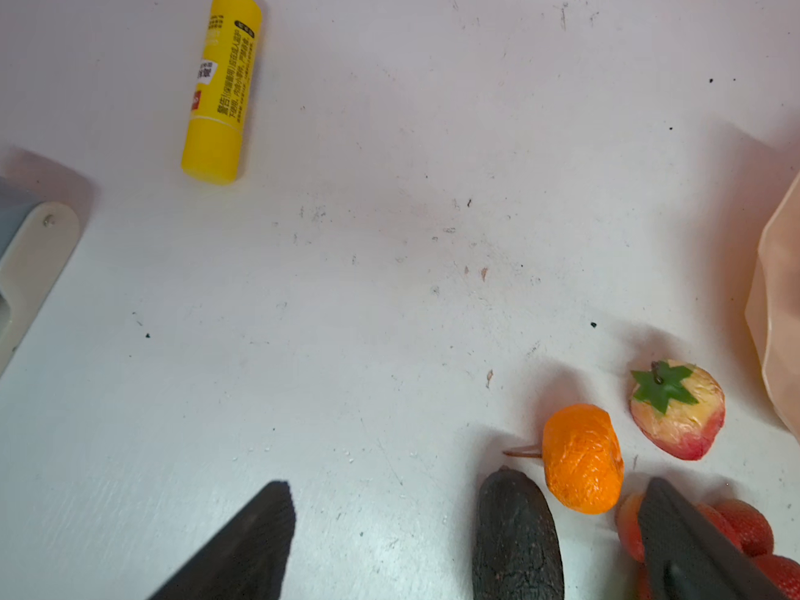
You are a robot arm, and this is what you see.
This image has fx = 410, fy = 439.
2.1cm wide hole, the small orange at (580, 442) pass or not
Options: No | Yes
No
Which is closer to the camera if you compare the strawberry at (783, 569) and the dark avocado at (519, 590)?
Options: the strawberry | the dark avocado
the dark avocado
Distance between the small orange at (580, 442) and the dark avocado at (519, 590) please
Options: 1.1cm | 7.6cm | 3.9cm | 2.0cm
7.6cm
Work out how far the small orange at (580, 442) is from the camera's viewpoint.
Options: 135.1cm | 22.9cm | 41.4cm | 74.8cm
22.9cm
